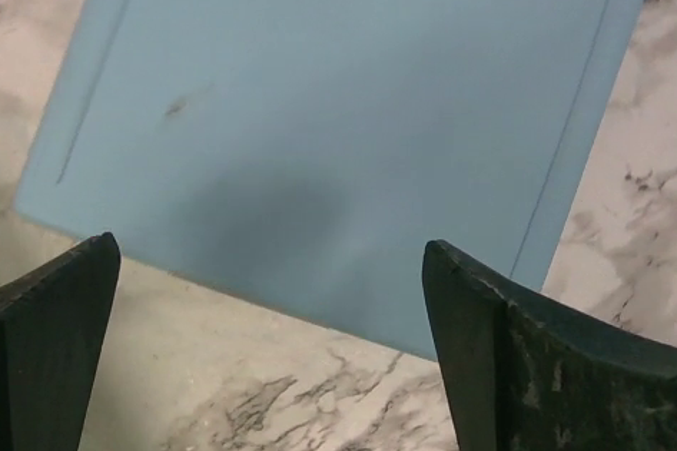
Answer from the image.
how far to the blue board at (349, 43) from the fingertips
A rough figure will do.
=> 9 cm
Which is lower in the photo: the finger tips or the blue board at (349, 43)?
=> the finger tips
